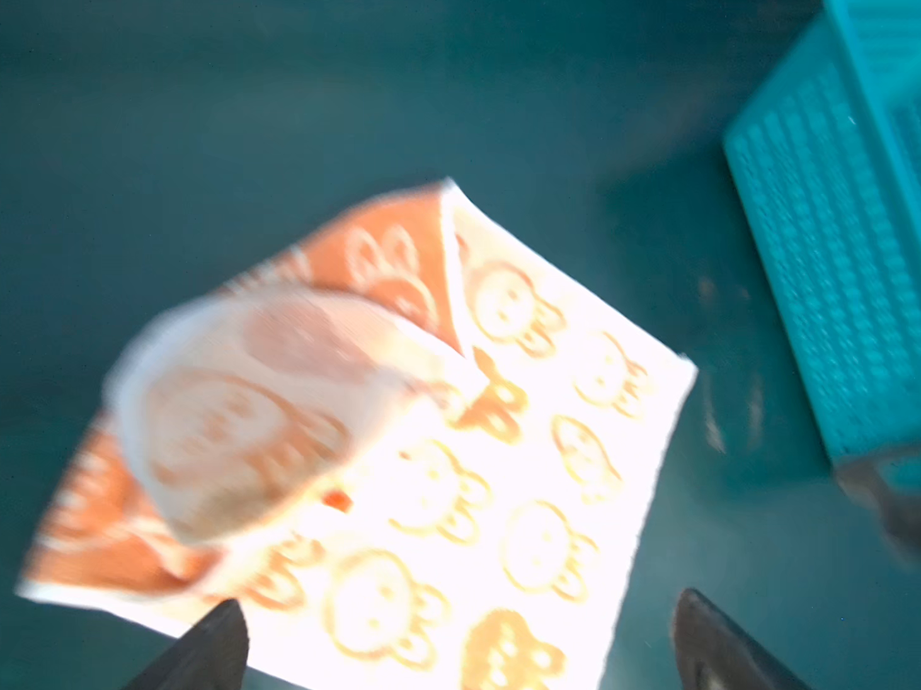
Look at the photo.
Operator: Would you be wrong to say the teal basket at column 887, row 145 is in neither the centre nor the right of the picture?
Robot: yes
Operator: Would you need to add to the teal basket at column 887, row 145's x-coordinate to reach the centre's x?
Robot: no
